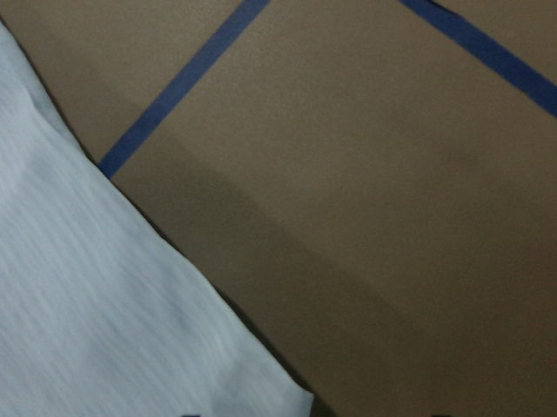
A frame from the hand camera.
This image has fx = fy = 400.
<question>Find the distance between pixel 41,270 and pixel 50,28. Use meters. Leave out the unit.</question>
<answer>0.122</answer>
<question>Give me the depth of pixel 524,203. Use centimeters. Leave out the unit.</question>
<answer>15.1</answer>
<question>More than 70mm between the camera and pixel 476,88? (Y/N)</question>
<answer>Y.</answer>
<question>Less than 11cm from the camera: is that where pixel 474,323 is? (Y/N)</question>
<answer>N.</answer>
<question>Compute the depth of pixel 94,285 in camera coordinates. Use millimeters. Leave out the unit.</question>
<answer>176</answer>
